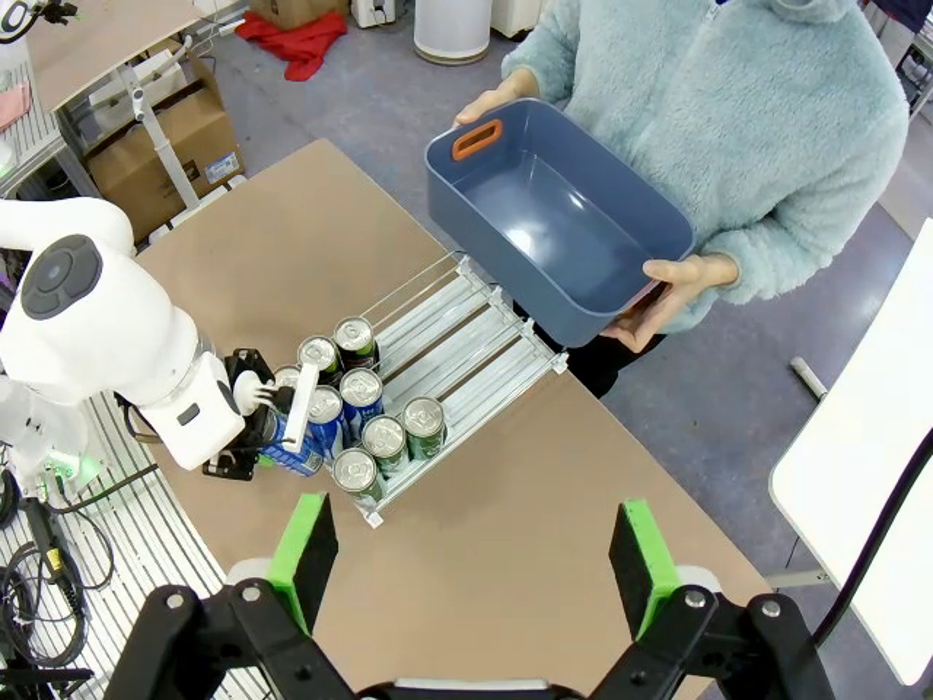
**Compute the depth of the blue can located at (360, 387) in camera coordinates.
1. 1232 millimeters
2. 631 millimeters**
2

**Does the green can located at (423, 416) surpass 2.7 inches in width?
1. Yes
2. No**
2

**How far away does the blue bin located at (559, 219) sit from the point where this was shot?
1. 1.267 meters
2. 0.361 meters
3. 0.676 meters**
3

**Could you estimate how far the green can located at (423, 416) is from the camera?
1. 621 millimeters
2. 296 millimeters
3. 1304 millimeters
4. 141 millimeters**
1

